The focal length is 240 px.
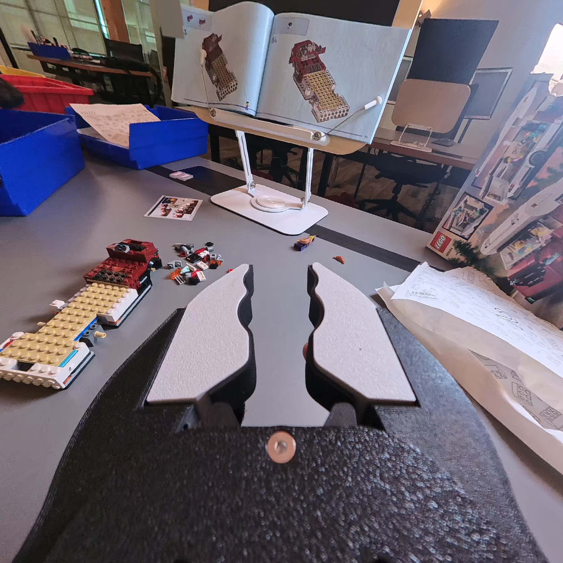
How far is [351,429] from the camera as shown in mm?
52

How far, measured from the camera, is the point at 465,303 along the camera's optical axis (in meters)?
0.274

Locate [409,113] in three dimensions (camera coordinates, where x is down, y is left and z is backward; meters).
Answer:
(-0.964, -0.738, -1.359)

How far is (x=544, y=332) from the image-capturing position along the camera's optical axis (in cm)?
28.4

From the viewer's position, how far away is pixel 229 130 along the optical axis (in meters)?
1.853

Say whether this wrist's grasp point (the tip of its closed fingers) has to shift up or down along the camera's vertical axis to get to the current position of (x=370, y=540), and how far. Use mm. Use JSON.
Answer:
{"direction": "down", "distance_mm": 50}

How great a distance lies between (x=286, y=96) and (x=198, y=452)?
437 mm

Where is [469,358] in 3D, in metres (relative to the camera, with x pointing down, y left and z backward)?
(0.080, -0.195, -0.244)

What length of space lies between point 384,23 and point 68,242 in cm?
51.9

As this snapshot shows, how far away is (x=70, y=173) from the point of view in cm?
50.0

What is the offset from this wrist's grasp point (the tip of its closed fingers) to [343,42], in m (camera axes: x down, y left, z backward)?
(-0.311, -0.084, -0.171)

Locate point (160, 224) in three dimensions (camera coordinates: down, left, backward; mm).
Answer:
(-99, 211, -412)

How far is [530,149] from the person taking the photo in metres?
0.311

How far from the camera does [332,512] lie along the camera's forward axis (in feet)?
0.135

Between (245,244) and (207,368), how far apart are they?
13.46 inches

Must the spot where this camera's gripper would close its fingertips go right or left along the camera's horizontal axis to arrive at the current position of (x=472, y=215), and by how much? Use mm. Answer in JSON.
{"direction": "right", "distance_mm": 310}

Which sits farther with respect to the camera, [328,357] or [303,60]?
[303,60]

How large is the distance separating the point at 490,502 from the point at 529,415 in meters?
0.242

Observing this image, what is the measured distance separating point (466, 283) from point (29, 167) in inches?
27.90

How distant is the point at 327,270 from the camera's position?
0.119m

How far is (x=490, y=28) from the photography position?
97.1 cm

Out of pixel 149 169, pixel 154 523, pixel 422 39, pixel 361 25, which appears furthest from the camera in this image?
pixel 422 39

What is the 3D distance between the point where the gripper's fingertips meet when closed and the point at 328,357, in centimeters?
7.9

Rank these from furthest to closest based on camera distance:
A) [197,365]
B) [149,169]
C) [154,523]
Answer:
1. [149,169]
2. [197,365]
3. [154,523]

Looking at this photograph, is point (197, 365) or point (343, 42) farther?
point (343, 42)

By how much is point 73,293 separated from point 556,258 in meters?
0.601

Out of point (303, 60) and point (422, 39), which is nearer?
point (303, 60)
